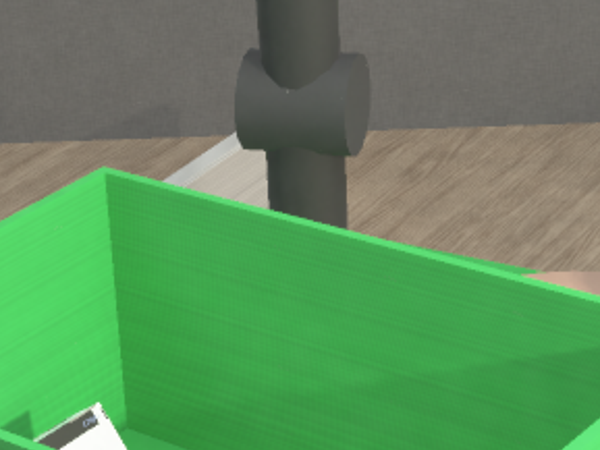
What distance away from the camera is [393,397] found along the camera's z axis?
1.182 m

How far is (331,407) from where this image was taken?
1.212 meters

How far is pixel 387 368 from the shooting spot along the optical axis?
3.861 feet

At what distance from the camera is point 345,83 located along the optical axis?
4.277 feet

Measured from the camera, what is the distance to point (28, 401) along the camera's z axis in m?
1.239

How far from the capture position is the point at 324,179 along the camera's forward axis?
133.9 centimetres
